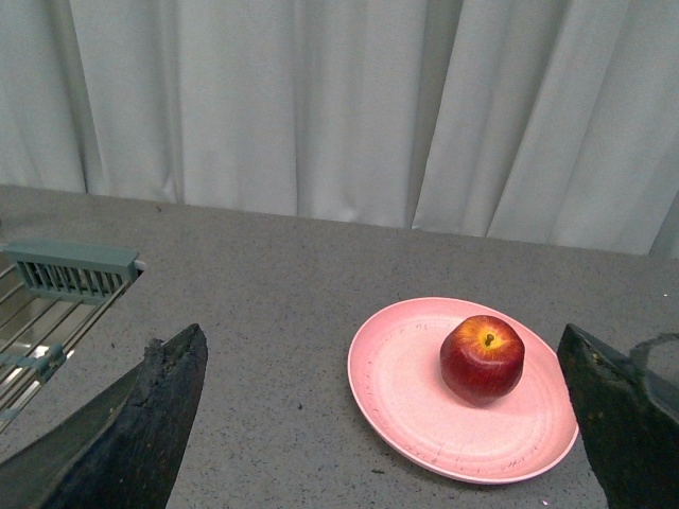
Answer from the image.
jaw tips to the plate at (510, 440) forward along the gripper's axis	175 millimeters
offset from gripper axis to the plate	150 millimeters to the right / 272 millimeters down
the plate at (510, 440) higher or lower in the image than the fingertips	lower
